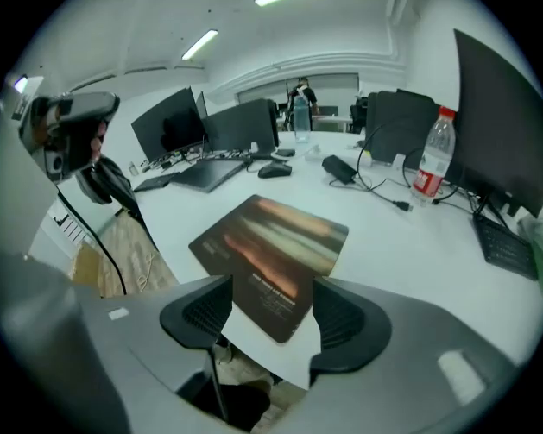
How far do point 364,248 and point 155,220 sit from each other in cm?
53.0

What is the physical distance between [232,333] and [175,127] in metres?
1.02

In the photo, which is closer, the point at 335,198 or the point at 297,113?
the point at 335,198

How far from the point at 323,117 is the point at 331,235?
9.764 feet

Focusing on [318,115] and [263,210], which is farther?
[318,115]

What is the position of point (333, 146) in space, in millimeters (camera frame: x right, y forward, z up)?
(311, 565, 353)

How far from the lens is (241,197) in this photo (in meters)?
0.34

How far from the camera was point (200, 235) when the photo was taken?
25.0 cm

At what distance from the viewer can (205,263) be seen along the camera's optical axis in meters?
0.20

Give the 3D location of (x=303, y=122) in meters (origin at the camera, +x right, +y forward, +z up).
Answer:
(0.168, 0.583, 0.494)

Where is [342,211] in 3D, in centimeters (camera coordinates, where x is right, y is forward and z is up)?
(14.2, 24.2, 1.0)

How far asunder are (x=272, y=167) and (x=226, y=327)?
15.31 inches

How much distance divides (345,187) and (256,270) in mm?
284

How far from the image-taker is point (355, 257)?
169 mm

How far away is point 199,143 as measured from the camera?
68.8cm

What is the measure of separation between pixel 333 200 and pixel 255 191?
200 mm

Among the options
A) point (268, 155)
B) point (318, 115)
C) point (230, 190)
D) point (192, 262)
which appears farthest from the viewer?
point (318, 115)

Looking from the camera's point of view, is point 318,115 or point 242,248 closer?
point 242,248

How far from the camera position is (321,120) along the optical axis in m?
2.06

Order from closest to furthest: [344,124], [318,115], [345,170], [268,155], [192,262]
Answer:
1. [192,262]
2. [345,170]
3. [268,155]
4. [344,124]
5. [318,115]

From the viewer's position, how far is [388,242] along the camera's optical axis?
0.17 metres

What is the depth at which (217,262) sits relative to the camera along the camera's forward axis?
0.647 feet

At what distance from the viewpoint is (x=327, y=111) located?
7.362ft
